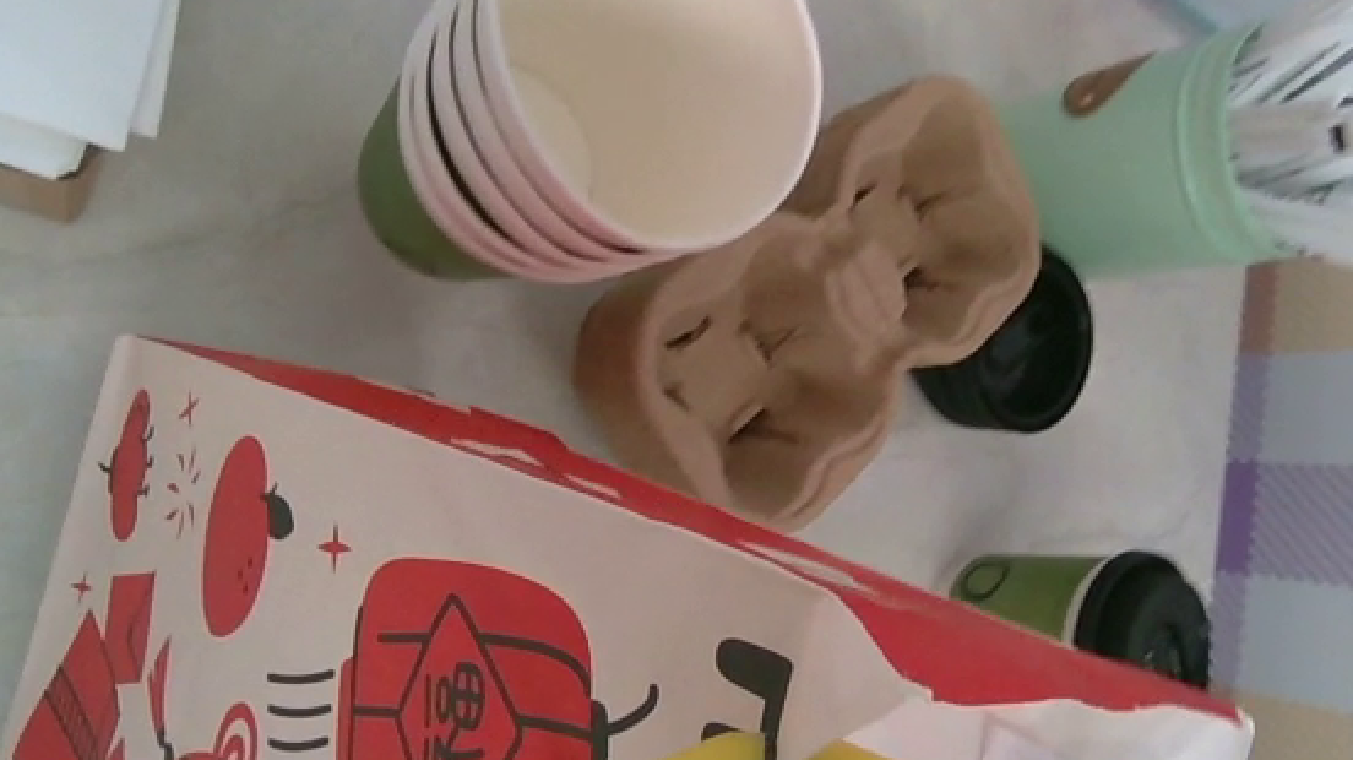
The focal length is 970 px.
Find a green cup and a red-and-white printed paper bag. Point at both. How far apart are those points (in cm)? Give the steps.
Green cup: pixel (1123, 153), depth ≈ 43.4 cm
Red-and-white printed paper bag: pixel (356, 626), depth ≈ 14.9 cm
Gap in the image plane ≈ 27.2 cm
Depth gap = 43.4 − 14.9 = 28.5 cm
Total distance = √(gap in the image plane² + depth gap²) = √(27.2² + 28.5²) = 39.4 cm
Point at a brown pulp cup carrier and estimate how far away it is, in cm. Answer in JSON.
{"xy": [739, 376], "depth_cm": 38.3}
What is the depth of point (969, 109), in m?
0.40
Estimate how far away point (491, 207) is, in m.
0.23
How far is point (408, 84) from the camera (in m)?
0.25
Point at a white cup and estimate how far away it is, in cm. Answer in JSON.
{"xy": [650, 67], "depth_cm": 27.2}
